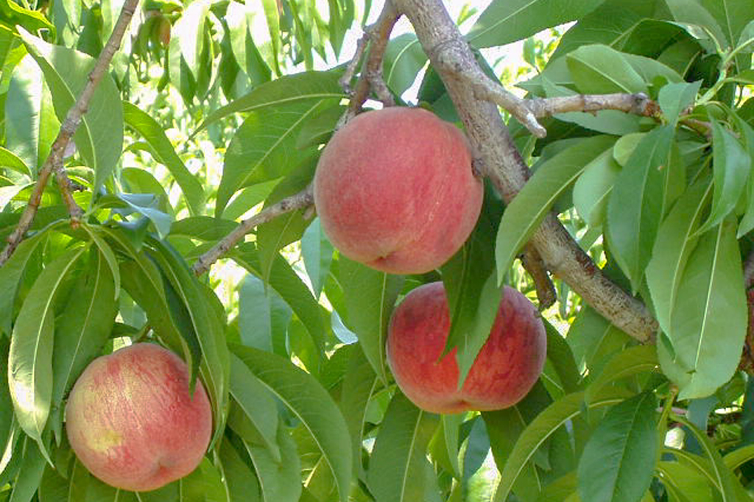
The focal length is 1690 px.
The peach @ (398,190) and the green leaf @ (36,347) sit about 19.6 centimeters from each other.
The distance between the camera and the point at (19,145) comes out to 100.3 centimeters.
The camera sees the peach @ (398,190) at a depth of 77.0 centimeters.
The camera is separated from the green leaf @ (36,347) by 81.8 centimeters.
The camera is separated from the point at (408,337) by 86.7 centimeters.
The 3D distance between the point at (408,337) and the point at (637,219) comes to 19.3 centimeters.
